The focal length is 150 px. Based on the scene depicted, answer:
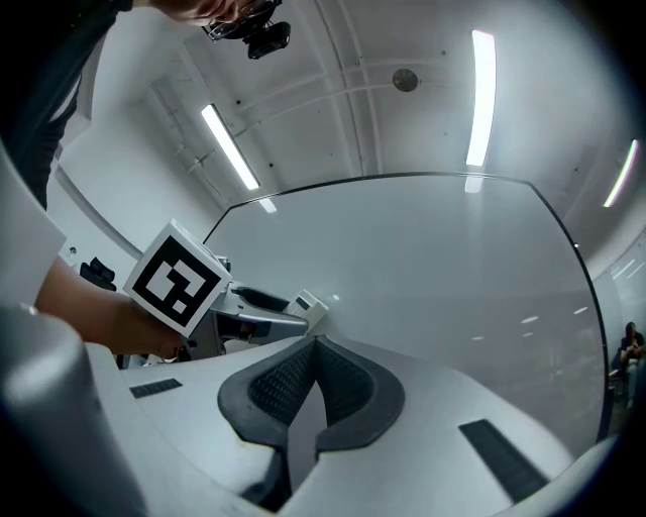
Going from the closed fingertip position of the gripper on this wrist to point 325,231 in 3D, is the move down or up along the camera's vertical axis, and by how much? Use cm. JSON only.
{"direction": "up", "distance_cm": 11.6}

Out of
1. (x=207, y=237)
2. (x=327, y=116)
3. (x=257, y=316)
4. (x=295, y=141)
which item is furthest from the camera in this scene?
(x=295, y=141)

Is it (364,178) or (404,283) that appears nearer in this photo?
(404,283)

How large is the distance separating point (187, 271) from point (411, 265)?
29.9cm

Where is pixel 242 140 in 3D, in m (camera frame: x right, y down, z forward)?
(-1.296, -1.888, 1.934)

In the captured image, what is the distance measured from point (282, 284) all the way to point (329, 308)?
0.119 metres

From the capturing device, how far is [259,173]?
2.494 metres

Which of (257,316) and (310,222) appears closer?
(257,316)

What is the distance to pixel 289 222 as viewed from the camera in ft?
1.424

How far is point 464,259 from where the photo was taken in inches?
8.37

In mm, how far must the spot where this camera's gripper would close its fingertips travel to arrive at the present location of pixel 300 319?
88

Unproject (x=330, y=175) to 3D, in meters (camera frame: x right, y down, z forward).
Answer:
(0.127, -1.419, 2.428)

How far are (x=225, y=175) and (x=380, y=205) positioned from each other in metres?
3.199

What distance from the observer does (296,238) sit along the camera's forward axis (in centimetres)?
38.1

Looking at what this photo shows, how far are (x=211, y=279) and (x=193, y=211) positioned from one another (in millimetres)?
3417

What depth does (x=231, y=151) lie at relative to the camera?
60.55 inches

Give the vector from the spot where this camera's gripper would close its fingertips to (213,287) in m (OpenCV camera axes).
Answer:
(-0.081, -0.029, -0.001)

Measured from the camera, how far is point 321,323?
0.779ft

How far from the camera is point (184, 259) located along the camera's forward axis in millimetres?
91

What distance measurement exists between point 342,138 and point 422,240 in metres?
2.301

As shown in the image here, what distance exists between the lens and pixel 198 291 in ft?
0.324

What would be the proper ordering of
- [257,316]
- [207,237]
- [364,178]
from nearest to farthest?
1. [257,316]
2. [364,178]
3. [207,237]

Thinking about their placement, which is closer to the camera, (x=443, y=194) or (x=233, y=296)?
(x=233, y=296)

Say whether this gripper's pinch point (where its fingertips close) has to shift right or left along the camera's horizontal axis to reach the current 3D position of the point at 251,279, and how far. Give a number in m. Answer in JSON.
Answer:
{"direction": "left", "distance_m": 0.166}

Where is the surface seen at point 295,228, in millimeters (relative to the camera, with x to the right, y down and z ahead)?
(-76, -79, 407)

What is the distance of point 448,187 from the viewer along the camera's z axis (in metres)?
0.321

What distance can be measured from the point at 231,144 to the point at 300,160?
1127 mm
